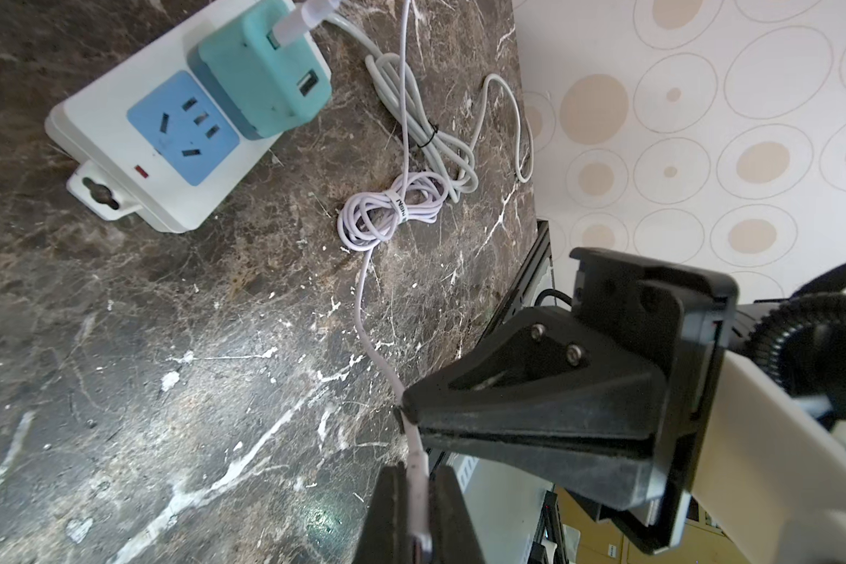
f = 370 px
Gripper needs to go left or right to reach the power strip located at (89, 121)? Left.
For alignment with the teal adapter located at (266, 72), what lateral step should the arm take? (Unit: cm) Left by 5.8 centimeters.
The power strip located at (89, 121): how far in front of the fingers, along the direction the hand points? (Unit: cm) 7.8 centimeters.
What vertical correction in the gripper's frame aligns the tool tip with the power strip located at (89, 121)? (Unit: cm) Up by 7.6 centimeters.
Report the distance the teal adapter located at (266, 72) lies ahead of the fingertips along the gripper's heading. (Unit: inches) 3.8 inches.
